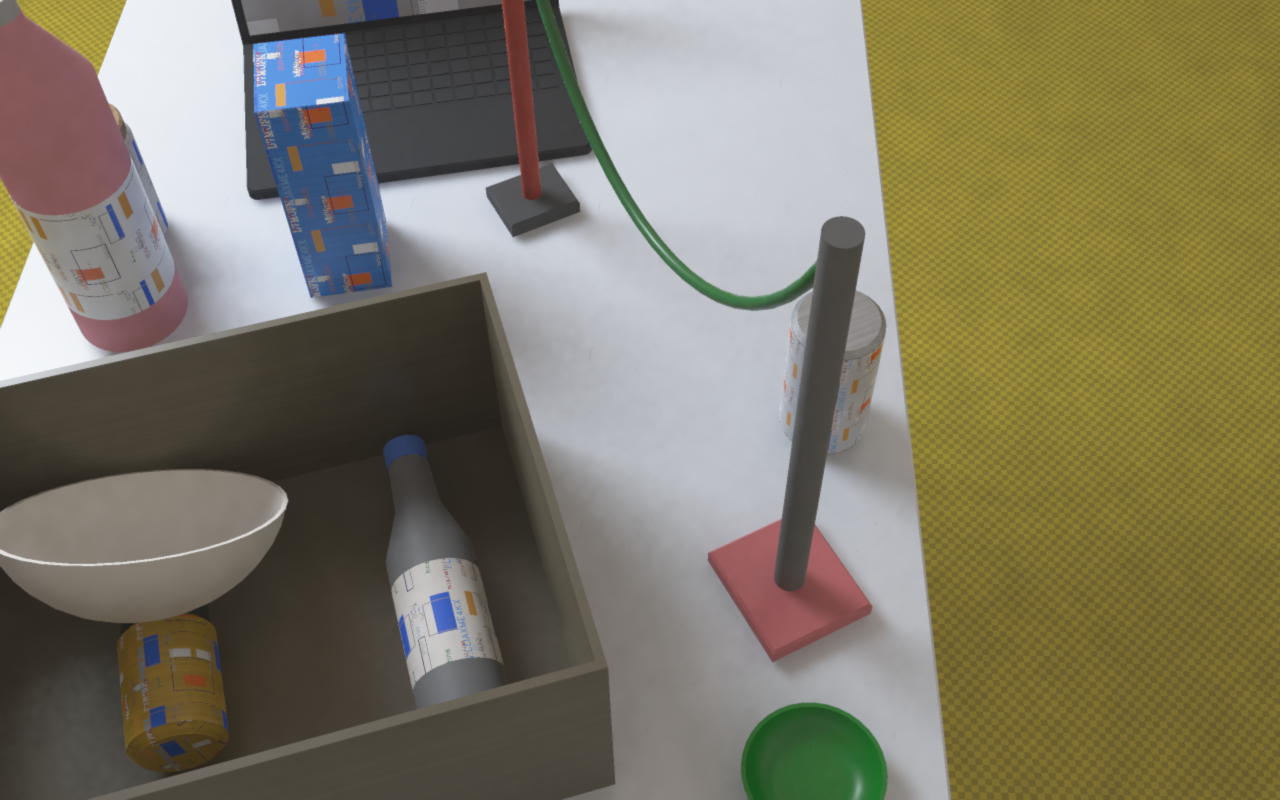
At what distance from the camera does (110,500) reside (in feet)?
3.146

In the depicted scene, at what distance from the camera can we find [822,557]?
974 millimetres

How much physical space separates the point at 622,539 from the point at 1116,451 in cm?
107.9

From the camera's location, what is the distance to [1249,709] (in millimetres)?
1641

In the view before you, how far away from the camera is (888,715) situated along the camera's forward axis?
0.919 m

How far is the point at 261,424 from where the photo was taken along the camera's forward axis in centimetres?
97.6

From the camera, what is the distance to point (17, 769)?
2.951 ft

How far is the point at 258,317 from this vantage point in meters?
1.129

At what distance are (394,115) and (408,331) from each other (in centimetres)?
37.9

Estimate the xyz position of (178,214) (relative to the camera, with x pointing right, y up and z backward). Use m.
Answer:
(-0.397, 0.160, -1.199)

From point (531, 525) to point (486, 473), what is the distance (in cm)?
5.9

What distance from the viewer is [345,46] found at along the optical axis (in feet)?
3.357

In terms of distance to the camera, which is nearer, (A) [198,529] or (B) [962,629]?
(A) [198,529]

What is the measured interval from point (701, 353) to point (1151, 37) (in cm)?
161.7

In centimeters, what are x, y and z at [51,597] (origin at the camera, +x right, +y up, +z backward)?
(-34.9, -11.7, -82.5)

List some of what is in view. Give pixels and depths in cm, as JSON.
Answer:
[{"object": "jar", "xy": [172, 692], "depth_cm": 86.4}, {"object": "bottle", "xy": [436, 587], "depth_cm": 90.4}]

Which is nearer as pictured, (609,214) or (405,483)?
(405,483)

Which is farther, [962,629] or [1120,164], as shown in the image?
[1120,164]
